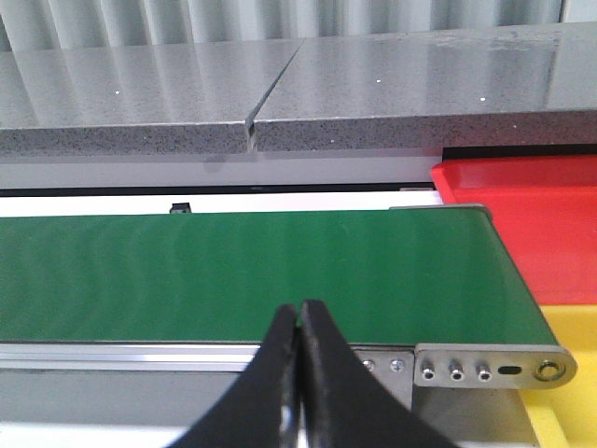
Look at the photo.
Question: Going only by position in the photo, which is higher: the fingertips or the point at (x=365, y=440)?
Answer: the fingertips

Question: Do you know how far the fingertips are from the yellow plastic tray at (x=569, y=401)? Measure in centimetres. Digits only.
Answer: 25.8

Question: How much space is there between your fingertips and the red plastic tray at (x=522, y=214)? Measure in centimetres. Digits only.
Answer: 44.4

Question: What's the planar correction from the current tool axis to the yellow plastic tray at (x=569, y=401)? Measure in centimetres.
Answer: right 16.8, then down 14.2

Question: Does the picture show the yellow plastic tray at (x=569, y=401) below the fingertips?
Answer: yes

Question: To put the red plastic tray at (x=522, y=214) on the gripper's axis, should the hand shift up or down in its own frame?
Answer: down

